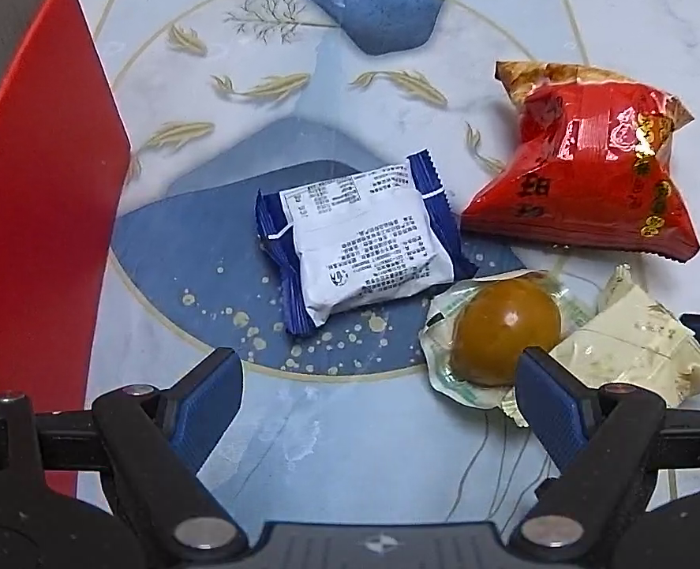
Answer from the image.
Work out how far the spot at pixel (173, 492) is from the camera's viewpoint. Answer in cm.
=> approx. 7.2 centimeters
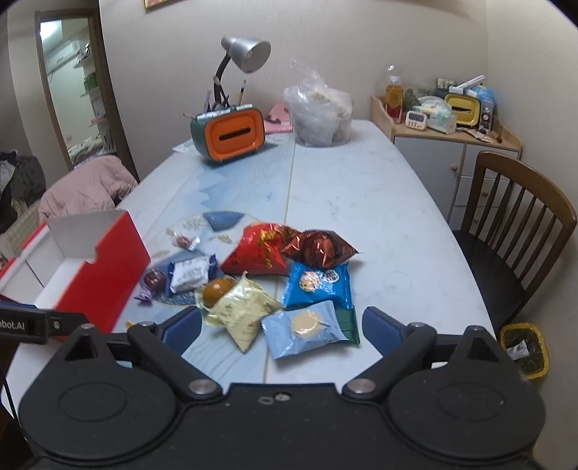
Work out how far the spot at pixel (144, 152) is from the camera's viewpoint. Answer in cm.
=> approx. 124.6 centimeters
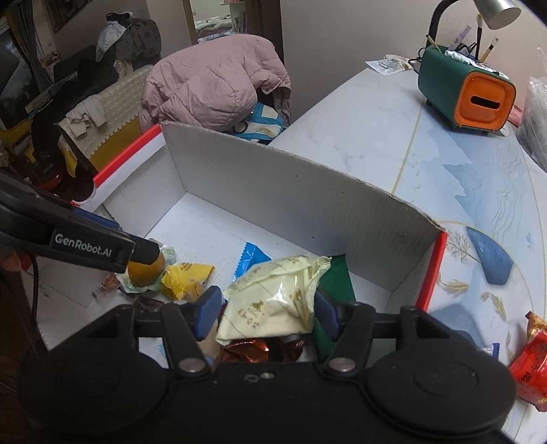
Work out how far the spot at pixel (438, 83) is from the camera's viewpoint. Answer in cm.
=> approx. 33.8 centimeters
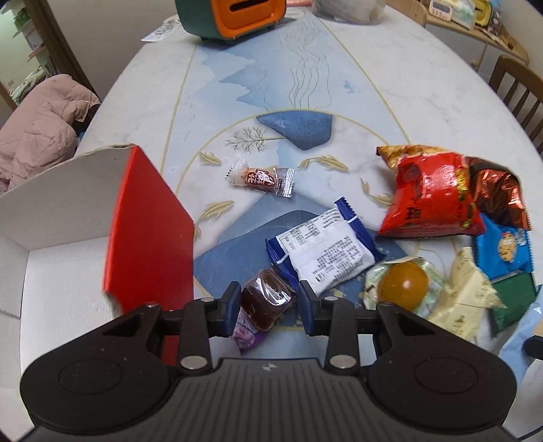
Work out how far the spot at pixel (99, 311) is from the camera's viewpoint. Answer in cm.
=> approx. 19.6 centimeters
